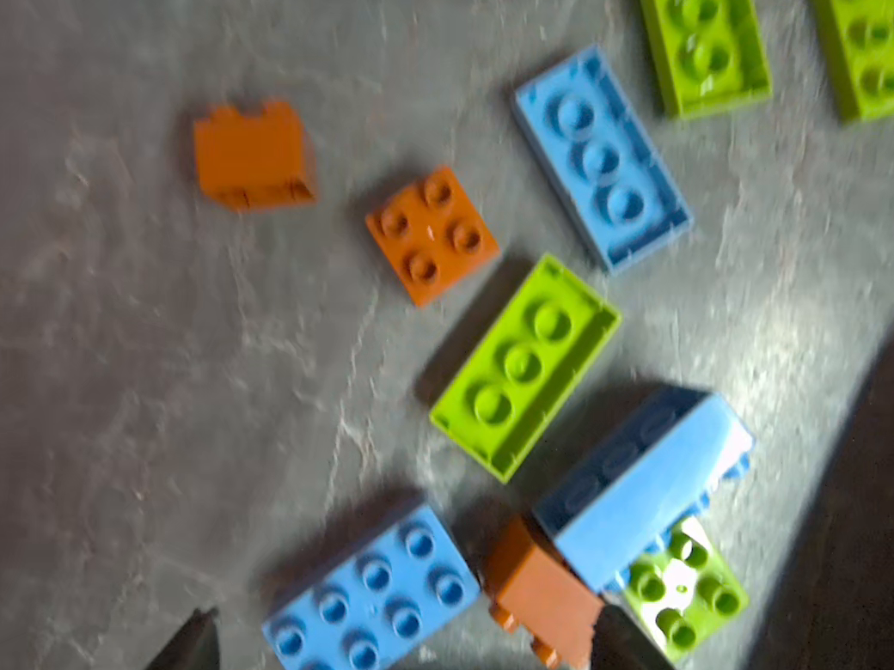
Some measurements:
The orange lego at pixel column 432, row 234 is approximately 3.1 centimeters in width.
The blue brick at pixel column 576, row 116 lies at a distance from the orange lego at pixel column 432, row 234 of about 6.5 centimeters.
